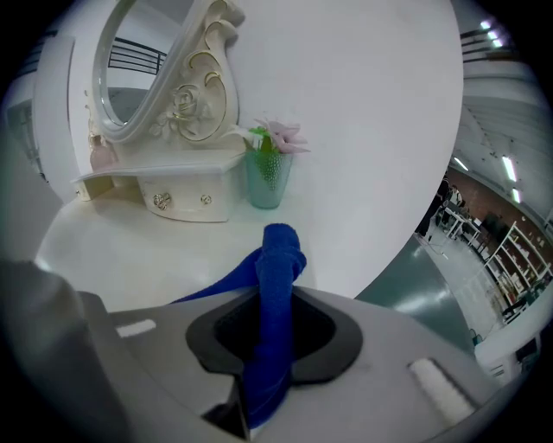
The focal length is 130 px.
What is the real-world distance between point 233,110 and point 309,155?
0.160m

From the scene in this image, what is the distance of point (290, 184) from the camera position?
0.889ft

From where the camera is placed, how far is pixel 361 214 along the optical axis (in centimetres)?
29.3

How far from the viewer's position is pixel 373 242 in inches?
13.63

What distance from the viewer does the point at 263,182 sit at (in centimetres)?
21.4

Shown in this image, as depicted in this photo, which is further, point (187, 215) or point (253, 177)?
point (253, 177)

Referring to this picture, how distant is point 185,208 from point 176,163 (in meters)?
0.064

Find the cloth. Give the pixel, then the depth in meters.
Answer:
[279,259], 0.092 meters

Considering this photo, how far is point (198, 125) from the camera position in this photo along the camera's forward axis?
0.188 meters

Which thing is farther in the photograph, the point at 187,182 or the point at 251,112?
the point at 251,112

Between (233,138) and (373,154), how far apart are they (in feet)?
0.891

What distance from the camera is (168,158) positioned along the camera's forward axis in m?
0.168

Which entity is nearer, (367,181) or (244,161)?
(244,161)

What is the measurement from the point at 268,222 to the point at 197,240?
0.362 ft

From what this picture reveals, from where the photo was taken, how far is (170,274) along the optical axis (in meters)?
0.116

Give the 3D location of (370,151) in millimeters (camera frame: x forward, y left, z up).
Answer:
(207, -183, 137)

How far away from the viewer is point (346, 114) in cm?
17.4

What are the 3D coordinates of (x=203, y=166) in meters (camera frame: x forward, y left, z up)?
(0.136, 0.088, 0.065)
